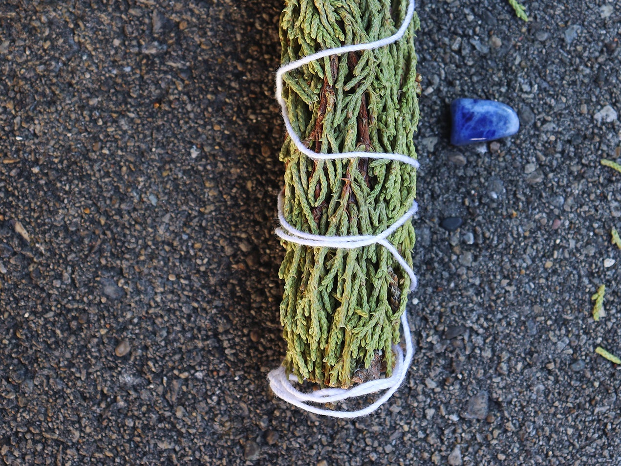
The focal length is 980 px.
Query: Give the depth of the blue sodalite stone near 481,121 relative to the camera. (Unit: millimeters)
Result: Roughly 250 mm
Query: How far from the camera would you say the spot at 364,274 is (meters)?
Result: Roughly 0.229 m
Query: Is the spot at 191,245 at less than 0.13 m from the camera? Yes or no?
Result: No
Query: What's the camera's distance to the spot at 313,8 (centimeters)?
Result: Roughly 22.9 cm
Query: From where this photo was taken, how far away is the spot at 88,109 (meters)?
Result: Roughly 0.251 m
